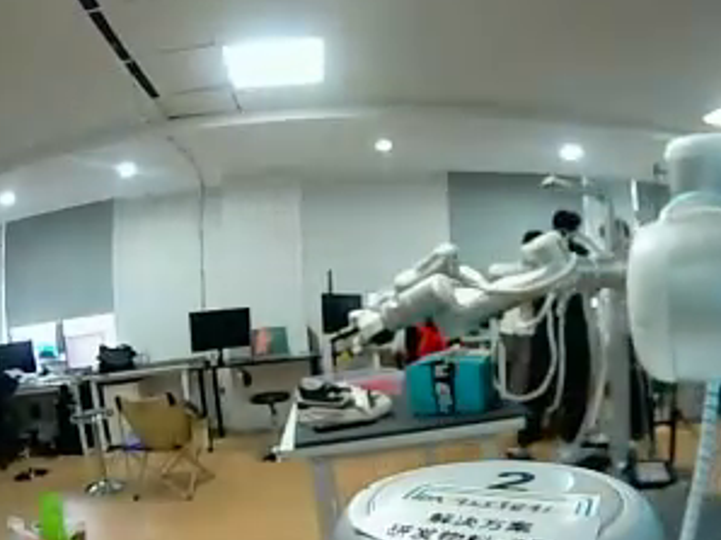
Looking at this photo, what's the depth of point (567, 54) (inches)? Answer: 114.6 in
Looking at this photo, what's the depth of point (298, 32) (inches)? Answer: 107.5 in
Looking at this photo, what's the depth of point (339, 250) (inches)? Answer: 199.9 in
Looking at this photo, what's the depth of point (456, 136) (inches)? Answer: 169.1 in
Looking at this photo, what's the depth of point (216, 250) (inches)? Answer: 197.1 in
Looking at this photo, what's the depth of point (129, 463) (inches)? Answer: 155.6 in
